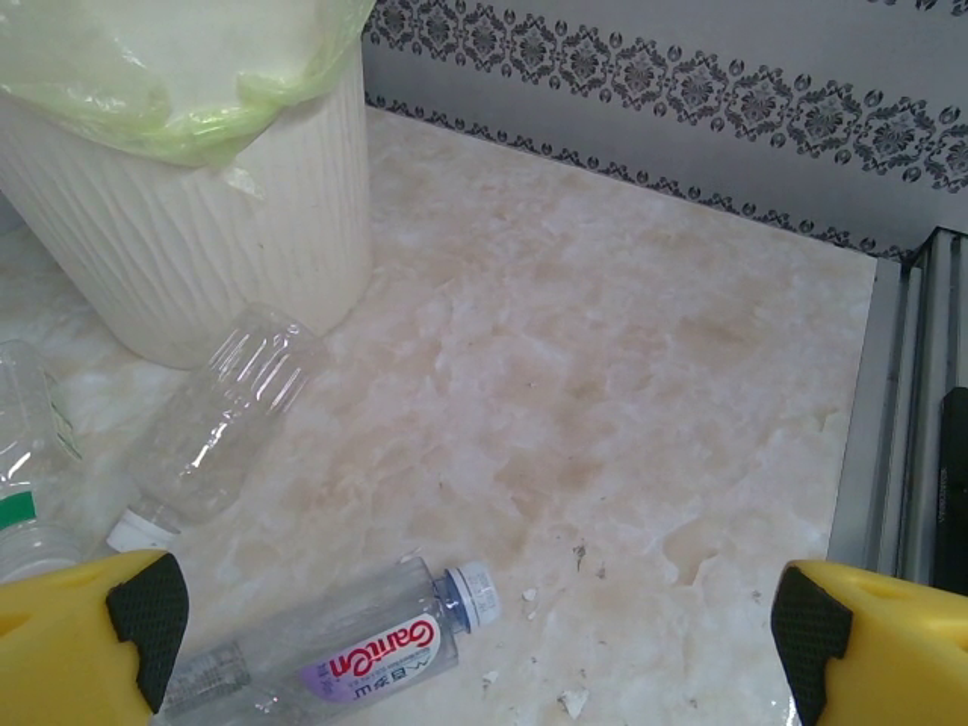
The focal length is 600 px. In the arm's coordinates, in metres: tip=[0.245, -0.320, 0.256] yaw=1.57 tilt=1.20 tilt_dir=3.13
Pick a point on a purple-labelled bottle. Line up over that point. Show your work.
Purple-labelled bottle: at (341, 654)
Where the gripper would land: below the picture
Gap right in the picture ≈ -0.056 m
Gap up in the picture ≈ 0.047 m
Picture right, in the arm's axes = (cos(yaw), sin(yaw)) = (cos(1.57), sin(1.57)) = (0.001, 1.000)
Picture up, in the arm's axes = (-sin(yaw), cos(yaw)) = (-1.000, 0.001)
Move = gap right · picture right + gap up · picture up = -0.056 · (0.001, 1.000) + 0.047 · (-1.000, 0.001) = (-0.047, -0.056) m
Goal = tip + move = (0.245, -0.320) + (-0.047, -0.056) = (0.198, -0.376) m
Length of the move = √((-0.047)² + (-0.056)²) = 0.073 m
Lined up to begin with (within 0.02 m)? 0.073 ≥ 0.02, so no
